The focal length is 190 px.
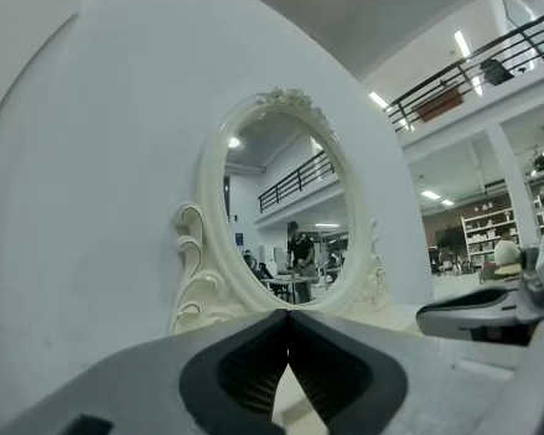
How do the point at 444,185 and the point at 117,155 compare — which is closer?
the point at 117,155

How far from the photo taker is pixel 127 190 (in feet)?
1.053

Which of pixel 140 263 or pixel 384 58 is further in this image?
pixel 384 58

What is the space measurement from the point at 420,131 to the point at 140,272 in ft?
12.664

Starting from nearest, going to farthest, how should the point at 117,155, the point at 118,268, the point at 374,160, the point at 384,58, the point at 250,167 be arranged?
1. the point at 118,268
2. the point at 117,155
3. the point at 250,167
4. the point at 374,160
5. the point at 384,58

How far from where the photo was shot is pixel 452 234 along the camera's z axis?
446.5cm

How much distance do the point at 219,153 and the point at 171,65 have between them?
340 millimetres

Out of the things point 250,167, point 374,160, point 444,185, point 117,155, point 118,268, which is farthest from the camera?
point 444,185

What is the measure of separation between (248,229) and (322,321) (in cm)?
35.9

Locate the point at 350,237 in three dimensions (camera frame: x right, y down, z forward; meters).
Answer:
(0.267, 0.068, 0.606)

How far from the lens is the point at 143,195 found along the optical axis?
0.334 meters

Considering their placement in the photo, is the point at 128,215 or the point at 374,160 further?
the point at 374,160

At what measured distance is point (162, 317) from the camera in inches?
11.78

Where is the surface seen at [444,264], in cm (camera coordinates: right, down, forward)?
(556.3, 153.2, 456.8)

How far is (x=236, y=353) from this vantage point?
6.5 centimetres

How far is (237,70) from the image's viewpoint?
1.723 ft

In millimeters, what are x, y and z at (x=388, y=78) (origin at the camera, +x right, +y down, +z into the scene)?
(2804, -3472, 3496)

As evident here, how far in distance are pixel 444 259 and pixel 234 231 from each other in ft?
23.630

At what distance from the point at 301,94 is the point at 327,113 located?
21.0 cm

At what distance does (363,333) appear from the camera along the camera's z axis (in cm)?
6.9

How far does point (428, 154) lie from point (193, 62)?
3602 mm

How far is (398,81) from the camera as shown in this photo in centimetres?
341.0

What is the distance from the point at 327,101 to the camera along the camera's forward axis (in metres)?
0.749
